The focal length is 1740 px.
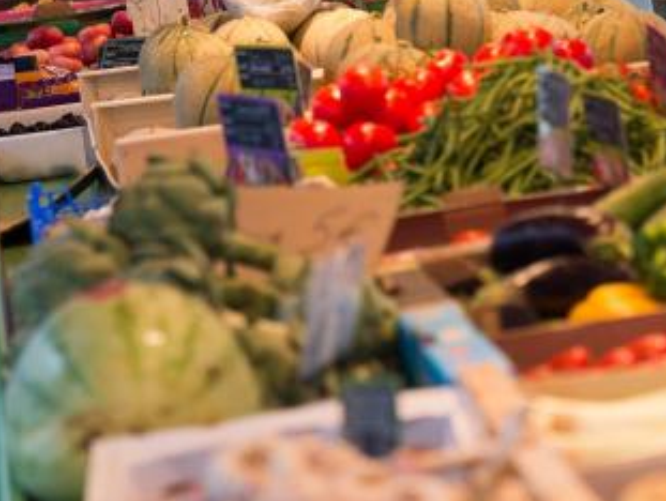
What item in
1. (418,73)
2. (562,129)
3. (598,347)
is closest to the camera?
(598,347)

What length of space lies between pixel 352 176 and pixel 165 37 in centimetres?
80

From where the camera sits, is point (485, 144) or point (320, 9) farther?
point (320, 9)

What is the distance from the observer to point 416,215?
2330 mm

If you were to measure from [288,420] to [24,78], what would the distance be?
8.06 feet

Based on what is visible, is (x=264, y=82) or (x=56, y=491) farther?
(x=264, y=82)

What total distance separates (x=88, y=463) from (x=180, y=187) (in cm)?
44

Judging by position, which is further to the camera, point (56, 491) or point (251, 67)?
point (251, 67)

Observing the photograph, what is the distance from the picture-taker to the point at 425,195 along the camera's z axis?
2.48 meters

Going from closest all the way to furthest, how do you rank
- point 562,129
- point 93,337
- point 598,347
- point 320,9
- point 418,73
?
1. point 93,337
2. point 598,347
3. point 562,129
4. point 418,73
5. point 320,9

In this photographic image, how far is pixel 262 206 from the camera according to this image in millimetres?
2065

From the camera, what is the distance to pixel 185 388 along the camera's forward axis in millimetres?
1611

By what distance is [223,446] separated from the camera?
149 cm

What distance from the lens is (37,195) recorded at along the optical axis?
262 cm

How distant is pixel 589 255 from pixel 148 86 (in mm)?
1450

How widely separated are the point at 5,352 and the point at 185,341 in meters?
0.45

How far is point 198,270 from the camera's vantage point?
183cm

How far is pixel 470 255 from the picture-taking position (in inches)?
85.6

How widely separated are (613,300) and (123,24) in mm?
3004

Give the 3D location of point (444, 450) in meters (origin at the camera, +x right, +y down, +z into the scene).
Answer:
(0.10, 0.17, 1.49)

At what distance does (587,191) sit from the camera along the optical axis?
2427 mm

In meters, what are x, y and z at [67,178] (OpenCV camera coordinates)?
(-0.52, -0.14, 3.46)

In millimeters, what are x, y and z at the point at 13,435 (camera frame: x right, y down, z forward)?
(-299, 173, 1663)
